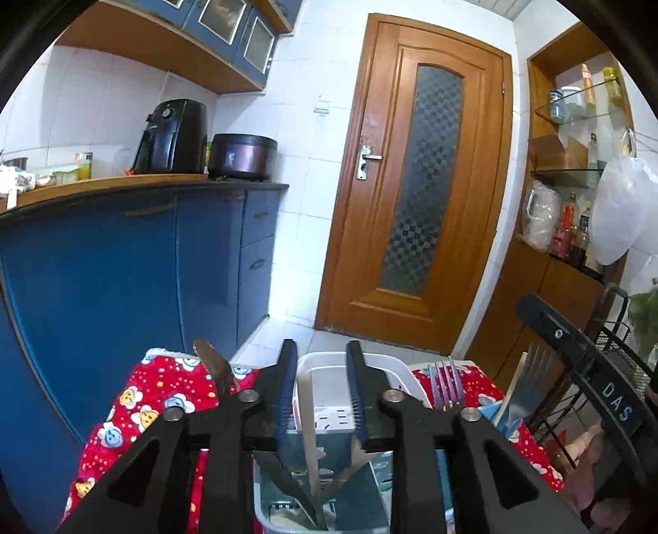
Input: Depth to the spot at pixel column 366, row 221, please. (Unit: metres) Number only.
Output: 1.239
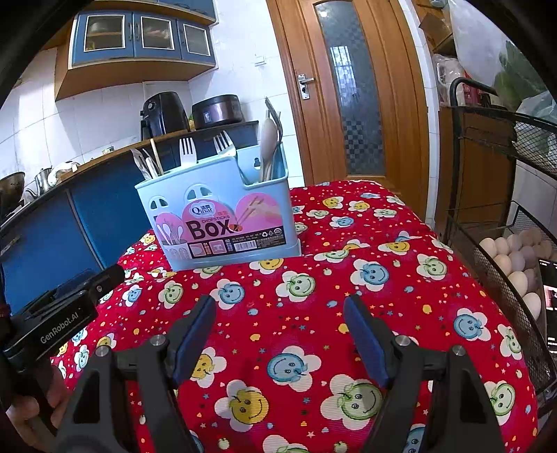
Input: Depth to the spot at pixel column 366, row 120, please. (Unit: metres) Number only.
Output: 1.081
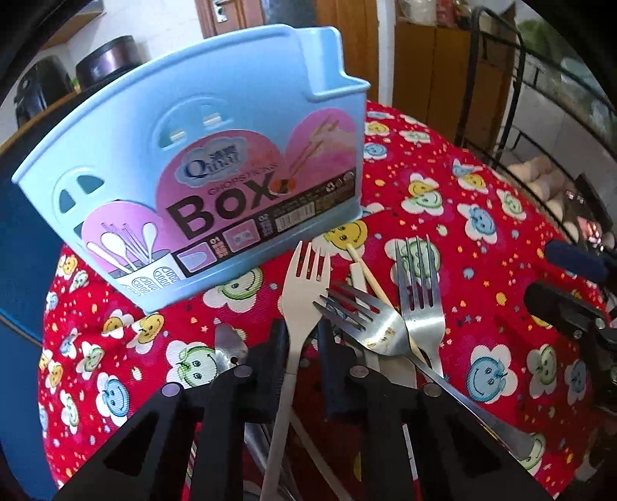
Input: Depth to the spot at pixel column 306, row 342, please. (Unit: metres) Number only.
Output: 0.119
